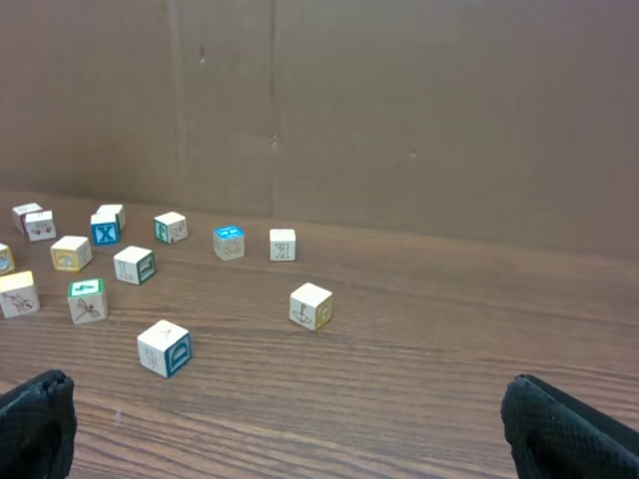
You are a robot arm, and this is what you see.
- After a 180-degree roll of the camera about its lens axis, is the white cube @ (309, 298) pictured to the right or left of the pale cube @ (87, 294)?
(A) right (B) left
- B
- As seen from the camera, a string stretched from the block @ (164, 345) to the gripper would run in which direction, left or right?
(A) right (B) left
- A
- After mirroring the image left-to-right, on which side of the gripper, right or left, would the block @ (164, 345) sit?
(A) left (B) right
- B
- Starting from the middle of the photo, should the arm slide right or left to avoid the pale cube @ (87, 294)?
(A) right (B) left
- A
